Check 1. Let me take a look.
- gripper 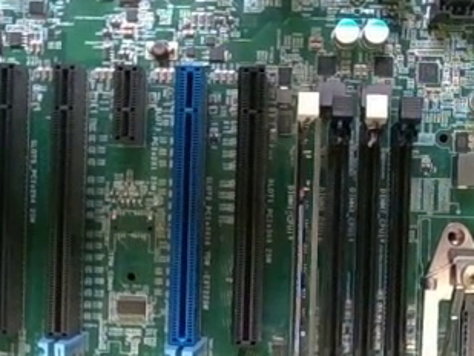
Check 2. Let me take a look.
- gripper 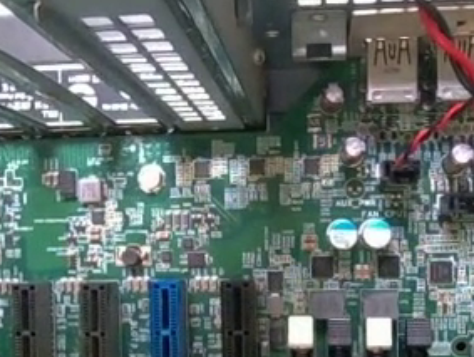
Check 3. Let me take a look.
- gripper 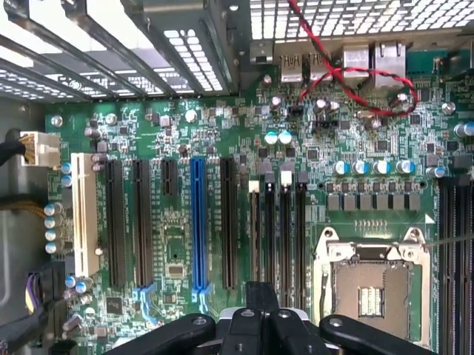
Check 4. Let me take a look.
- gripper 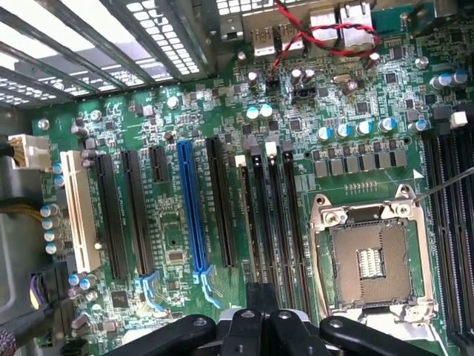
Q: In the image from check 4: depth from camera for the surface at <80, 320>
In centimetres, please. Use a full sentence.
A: The surface at <80, 320> lies at roughly 21.3 cm from the camera.
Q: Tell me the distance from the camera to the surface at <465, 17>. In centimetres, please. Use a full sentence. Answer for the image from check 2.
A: From the look of it, the surface at <465, 17> is 16.1 cm from the camera.
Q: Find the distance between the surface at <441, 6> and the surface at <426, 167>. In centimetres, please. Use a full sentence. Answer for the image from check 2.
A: As the crow flies, the surface at <441, 6> to the surface at <426, 167> is 4.9 cm.
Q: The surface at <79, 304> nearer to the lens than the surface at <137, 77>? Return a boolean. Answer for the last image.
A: False
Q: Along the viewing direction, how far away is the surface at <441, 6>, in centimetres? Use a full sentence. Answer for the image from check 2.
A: Looking through the camera, the surface at <441, 6> is about 15.6 cm away.
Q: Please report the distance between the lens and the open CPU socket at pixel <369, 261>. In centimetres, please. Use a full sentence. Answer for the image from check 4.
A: The camera is separated from the open CPU socket at pixel <369, 261> by 19.9 cm.
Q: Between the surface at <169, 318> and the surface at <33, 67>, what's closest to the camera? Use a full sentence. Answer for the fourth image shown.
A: When the surface at <169, 318> and the surface at <33, 67> are compared by distance to the camera, the closer is the surface at <33, 67>.
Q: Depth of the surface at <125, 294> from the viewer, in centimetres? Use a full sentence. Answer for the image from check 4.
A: The z-distance from the camera to the surface at <125, 294> is 21.6 cm.
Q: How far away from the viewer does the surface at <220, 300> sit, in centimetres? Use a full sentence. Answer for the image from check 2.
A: The picture puts the surface at <220, 300> at a depth of 19.1 cm.
